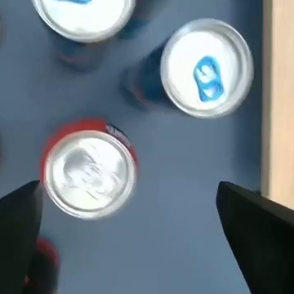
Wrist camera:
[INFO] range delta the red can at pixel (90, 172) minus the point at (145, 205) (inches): -5.5
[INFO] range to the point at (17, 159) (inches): 9.9
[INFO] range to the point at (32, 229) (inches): 3.5
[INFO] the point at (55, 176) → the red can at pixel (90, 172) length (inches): 0.8
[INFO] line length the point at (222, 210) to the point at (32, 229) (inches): 2.8
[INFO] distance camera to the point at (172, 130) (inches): 11.3
